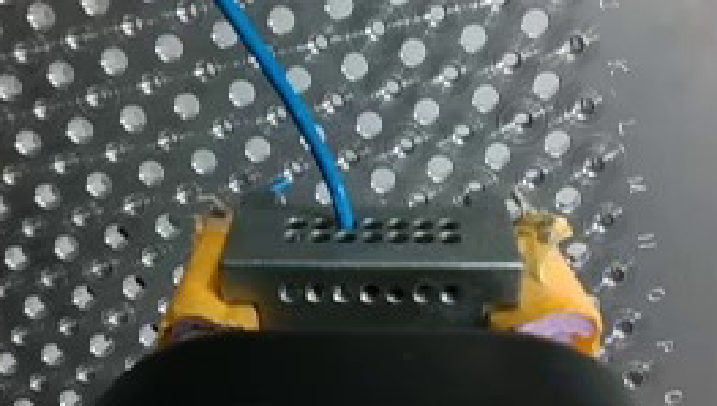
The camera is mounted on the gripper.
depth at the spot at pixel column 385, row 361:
0.09 m
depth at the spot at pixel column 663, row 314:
0.31 m
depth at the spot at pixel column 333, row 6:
0.29 m
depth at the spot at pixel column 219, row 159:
0.30 m
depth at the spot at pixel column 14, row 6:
0.29 m
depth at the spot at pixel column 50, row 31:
0.29 m
